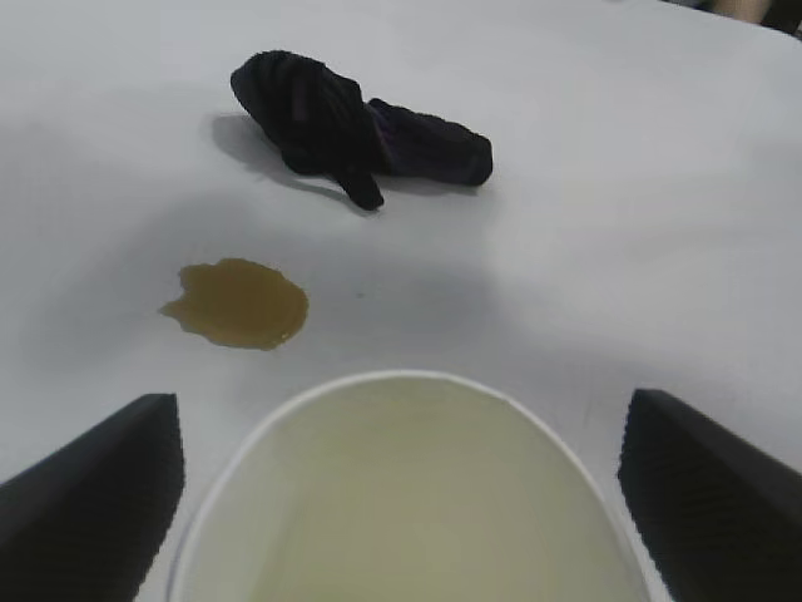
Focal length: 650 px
**Of the stain at 239,304 and the cup at 414,526, which one is farther from the camera? Answer in a sentence.**
Seen from the camera, of the cup at 414,526 and the stain at 239,304 the further one is the stain.

**With the gripper opened to 7.9 cm, will the stain at 239,304 fit between the fingers?**
yep

